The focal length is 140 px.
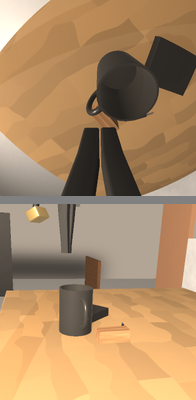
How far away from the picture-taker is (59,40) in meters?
0.24

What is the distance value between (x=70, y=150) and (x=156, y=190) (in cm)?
52.6

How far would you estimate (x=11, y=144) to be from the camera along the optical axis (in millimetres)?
1329

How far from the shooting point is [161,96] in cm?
29.1

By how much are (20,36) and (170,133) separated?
0.46 m

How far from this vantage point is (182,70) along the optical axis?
0.773ft

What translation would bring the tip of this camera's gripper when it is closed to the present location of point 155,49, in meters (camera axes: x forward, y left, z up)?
(0.133, -0.104, 0.115)

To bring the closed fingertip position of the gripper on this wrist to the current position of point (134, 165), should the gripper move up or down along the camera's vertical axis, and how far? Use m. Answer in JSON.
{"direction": "down", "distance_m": 0.208}

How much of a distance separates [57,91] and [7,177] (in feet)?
8.62

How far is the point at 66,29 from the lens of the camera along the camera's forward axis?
22.7 centimetres

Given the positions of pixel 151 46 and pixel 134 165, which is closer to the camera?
pixel 151 46

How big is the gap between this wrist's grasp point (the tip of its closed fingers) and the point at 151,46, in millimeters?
225

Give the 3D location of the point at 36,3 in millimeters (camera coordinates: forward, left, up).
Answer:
(699, 426, 651)

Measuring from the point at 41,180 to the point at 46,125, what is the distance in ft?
6.51

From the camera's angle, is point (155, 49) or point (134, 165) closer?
point (155, 49)

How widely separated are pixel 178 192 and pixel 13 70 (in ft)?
2.61

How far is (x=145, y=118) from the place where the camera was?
319 mm

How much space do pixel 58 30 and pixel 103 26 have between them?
0.09 metres

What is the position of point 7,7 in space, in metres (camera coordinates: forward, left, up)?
(0.686, 0.680, 0.676)

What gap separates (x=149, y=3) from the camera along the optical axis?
0.20 metres

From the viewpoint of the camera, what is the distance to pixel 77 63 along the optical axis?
0.26m

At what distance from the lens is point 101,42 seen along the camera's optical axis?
23.9cm

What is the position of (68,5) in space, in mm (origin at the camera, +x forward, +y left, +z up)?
(205, 55, 170)
